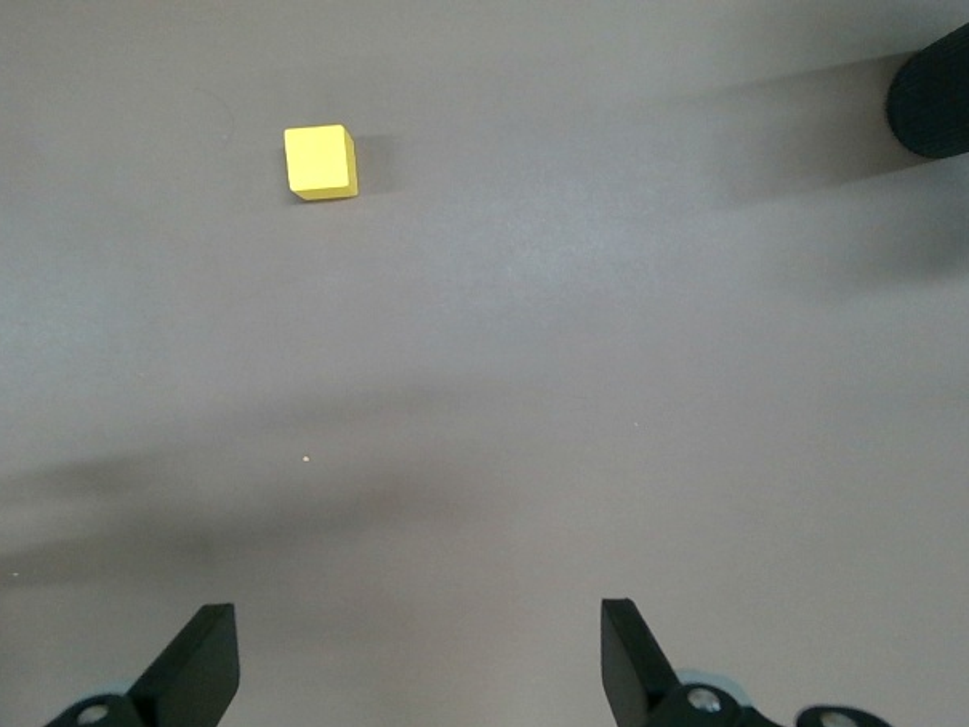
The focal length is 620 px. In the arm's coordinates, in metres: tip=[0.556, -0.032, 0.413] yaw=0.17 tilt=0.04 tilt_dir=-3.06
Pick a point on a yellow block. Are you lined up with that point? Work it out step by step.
Yellow block: at (319, 151)
Spot straight below the gripper: (461, 400)
Gap right in the image ≈ -0.112 m
Gap up in the image ≈ 0.213 m
Image right, in the arm's axes = (cos(yaw), sin(yaw)) = (cos(0.17), sin(0.17)) = (0.986, 0.169)
Image up, in the arm's axes = (-sin(yaw), cos(yaw)) = (-0.169, 0.986)
Move = gap right * image right + gap up * image up = -0.112 * (0.986, 0.169) + 0.213 * (-0.169, 0.986) = (-0.146, 0.191) m
New position = tip + move = (0.556, -0.032) + (-0.146, 0.191) = (0.410, 0.159) m
Distance to move = sqrt((-0.146)^2 + 0.191^2) = 0.240 m
Lined up (within 0.02 m)? 0.240 >= 0.02, so no
